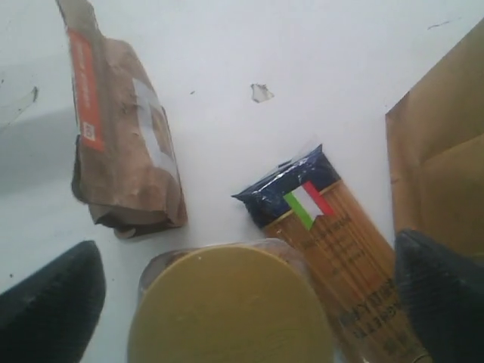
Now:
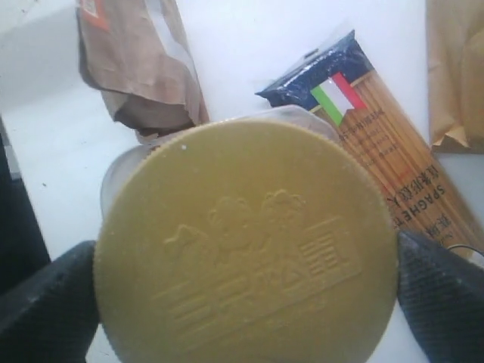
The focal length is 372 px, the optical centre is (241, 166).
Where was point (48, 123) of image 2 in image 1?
[27, 214]
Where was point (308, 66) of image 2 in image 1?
[281, 174]
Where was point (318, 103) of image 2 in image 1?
[289, 207]
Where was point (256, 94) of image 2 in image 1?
[233, 196]
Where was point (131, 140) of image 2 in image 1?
[108, 235]
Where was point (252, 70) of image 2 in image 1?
[231, 173]
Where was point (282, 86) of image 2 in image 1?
[257, 191]
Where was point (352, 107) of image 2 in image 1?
[322, 213]
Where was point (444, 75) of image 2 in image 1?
[404, 187]
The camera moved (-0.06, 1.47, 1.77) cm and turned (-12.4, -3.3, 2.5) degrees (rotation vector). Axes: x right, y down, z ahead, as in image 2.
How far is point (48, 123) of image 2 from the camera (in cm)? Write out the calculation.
Same point in image 1: (27, 214)
Lens distortion: small
Corrected for the turn = (27, 214) rotated by (12.4, 3.3, -2.5) degrees = (56, 141)
Parallax in y = 141 - 123 = 18 px
Pixels from centre = 141 - 166 = -25 px
Depth = (focal length × move down - pixels from centre × move ahead) / parallax = (372 × 1.47 - (-25) × 1.77) / 18 = (546.84 - (-44.25)) / 18 = 591.09 / 18 = 32.8 cm
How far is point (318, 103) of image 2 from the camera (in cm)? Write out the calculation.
Same point in image 1: (289, 207)
Lens distortion: small
Corrected for the turn = (289, 207) rotated by (12.4, 3.3, -2.5) degrees = (311, 124)
Parallax in y = 124 - 103 = 21 px
Pixels from centre = 124 - 166 = -42 px
Depth = (focal length × move down - pixels from centre × move ahead) / parallax = (372 × 1.47 - (-42) × 1.77) / 21 = (546.84 - (-74.34)) / 21 = 621.18 / 21 = 29.6 cm
